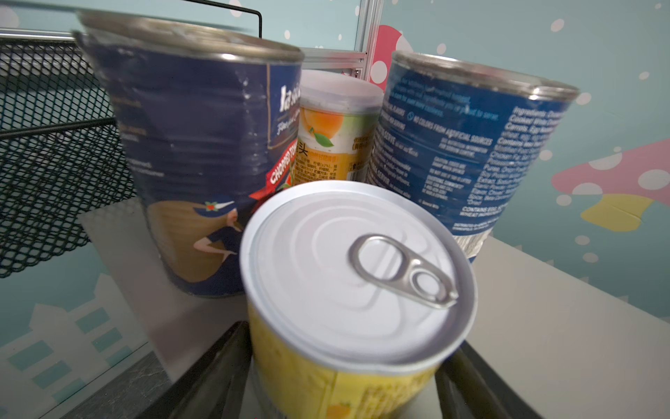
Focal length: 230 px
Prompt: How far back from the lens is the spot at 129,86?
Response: About 6.9 cm

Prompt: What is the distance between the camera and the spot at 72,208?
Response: About 15.0 cm

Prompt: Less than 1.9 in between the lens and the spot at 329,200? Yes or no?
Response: No

